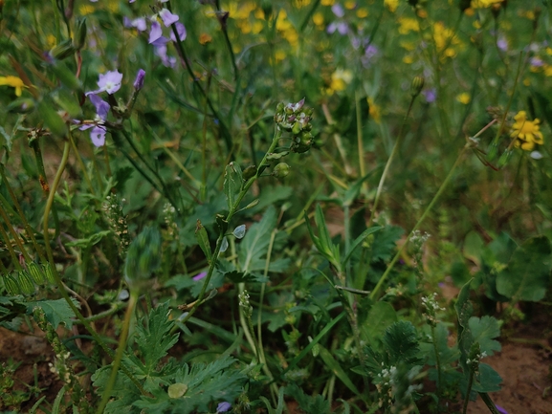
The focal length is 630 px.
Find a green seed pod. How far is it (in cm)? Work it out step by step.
Location: (143, 258)
Edges: (132, 289), (153, 228)
Apparent span = sqrt((153 - 132)**2 + (289 - 228)**2) = 65 px
Actual span ~ 1.9 cm
Depth = focal length * actual span / apparent span = 630 * 1.9 / 65 = 18.4 cm
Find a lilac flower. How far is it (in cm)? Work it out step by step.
Location: (99, 120)
Edges: (97, 145), (99, 97)
Apparent span = sqrt((99 - 97)**2 + (145 - 97)**2) = 48 px
Actual span ~ 1.8 cm
Depth = focal length * actual span / apparent span = 630 * 1.8 / 48 = 23.6 cm
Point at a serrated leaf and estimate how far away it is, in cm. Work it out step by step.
Location: (155, 337)
Edges: (147, 374), (162, 303)
Apparent span = sqrt((162 - 147)**2 + (374 - 303)**2) = 73 px
Actual span ~ 2.4 cm
Depth = focal length * actual span / apparent span = 630 * 2.4 / 73 = 20.7 cm
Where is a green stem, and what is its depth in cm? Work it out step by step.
Location: (56, 274)
Edges: (66, 141), (143, 393)
Apparent span = sqrt((143 - 66)**2 + (393 - 141)**2) = 264 px
Actual span ~ 8.2 cm
Depth = focal length * actual span / apparent span = 630 * 8.2 / 264 = 19.6 cm
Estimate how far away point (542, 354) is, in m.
0.266
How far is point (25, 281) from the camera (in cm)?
22.4
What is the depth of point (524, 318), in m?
0.279
